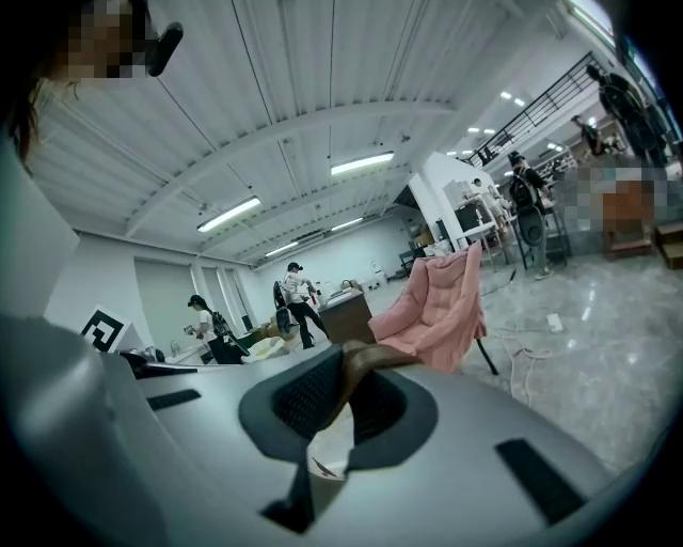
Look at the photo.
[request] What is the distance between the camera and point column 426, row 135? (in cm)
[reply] 239 cm, roughly.
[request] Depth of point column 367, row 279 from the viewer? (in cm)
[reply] 487 cm from the camera.
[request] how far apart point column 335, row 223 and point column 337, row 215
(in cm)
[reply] Around 28 cm.
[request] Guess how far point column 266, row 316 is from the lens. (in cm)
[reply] The depth is 454 cm.
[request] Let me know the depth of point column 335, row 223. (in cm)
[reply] That's 470 cm.
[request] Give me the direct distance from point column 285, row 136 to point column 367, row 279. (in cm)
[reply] About 410 cm.
